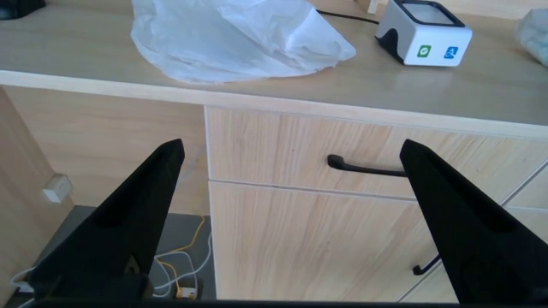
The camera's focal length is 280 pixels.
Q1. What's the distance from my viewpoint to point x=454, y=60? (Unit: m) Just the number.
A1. 0.416

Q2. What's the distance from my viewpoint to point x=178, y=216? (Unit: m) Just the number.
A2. 1.249

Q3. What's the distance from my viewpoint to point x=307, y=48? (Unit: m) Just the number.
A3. 0.276

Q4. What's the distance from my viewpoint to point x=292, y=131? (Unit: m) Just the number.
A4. 0.332

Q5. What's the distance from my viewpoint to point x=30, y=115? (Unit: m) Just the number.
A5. 0.914

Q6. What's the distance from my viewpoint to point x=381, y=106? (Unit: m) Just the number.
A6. 0.314

